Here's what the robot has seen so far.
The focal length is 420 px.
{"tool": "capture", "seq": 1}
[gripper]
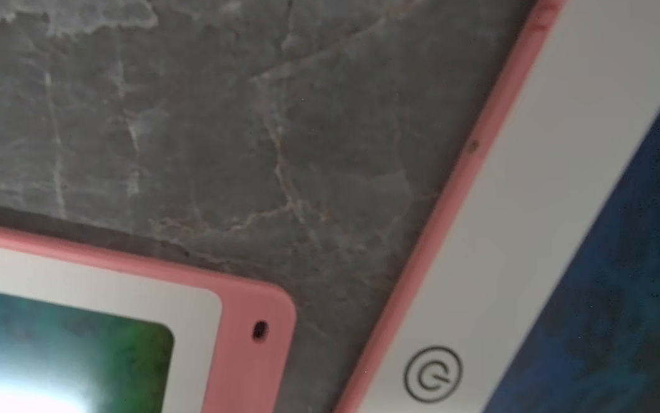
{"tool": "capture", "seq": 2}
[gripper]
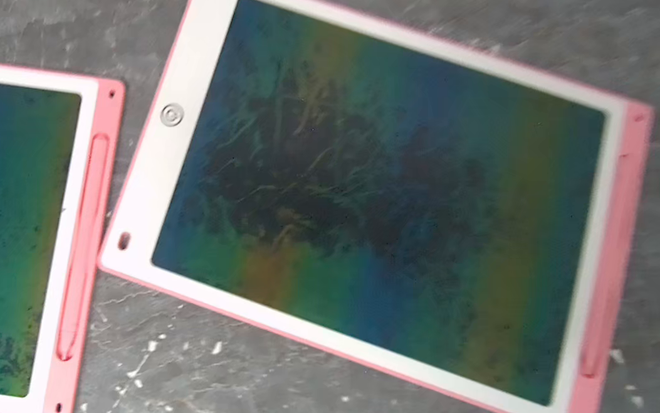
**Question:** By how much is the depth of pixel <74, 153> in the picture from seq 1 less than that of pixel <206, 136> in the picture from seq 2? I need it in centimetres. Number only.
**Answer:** 17.2

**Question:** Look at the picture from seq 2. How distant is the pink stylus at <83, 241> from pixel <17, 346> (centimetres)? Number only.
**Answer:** 6.5

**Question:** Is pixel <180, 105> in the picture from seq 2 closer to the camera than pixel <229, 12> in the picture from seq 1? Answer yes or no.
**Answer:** No.

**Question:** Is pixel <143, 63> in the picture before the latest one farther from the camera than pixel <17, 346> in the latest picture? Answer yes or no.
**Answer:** No.

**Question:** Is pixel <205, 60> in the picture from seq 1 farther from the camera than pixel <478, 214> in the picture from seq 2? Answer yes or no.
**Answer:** No.

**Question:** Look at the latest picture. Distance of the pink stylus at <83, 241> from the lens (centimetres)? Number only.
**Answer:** 21.4

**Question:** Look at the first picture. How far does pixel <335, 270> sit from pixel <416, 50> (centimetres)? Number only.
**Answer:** 4.1

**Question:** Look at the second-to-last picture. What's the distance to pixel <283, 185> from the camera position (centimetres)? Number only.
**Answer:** 8.4

